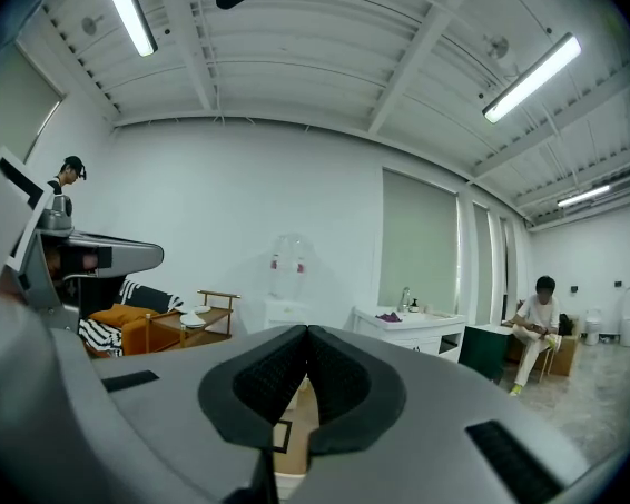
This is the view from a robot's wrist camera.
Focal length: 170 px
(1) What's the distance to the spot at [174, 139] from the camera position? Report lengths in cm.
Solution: about 145.8 cm
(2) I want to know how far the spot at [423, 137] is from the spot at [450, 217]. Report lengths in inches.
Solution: about 46.3 in
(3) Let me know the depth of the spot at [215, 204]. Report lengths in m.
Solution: about 1.465 m
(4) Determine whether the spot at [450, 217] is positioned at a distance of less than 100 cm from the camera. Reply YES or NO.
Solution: NO
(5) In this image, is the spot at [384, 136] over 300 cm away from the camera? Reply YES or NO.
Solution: NO
